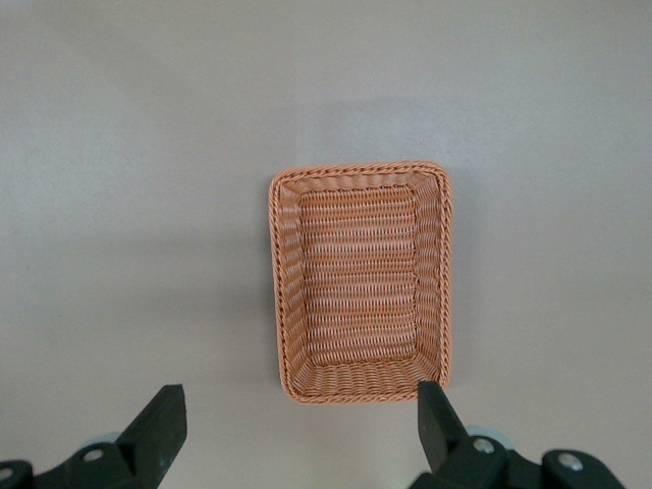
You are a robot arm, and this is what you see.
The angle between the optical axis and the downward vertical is 9°.
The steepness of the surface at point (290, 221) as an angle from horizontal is 64°.
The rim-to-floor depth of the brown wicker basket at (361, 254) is 6 cm.
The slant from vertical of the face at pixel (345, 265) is 89°.
